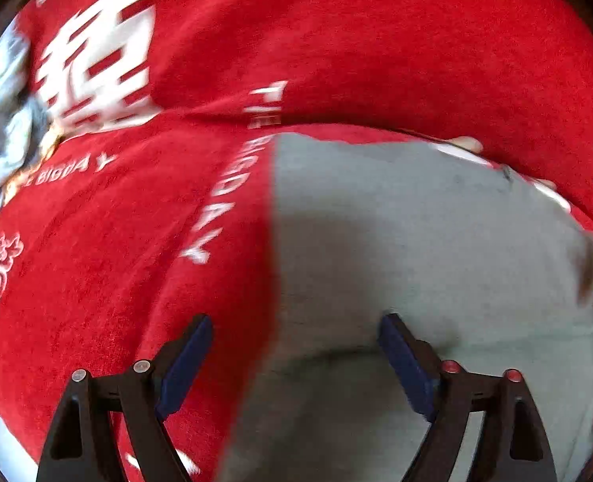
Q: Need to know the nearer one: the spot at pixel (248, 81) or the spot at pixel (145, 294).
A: the spot at pixel (145, 294)
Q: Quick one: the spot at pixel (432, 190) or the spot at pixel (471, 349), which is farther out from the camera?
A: the spot at pixel (432, 190)
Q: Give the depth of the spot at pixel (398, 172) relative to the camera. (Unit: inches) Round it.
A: 7 inches
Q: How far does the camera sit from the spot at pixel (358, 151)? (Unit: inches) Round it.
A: 8 inches
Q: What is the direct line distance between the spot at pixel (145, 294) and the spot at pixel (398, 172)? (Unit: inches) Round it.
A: 9 inches
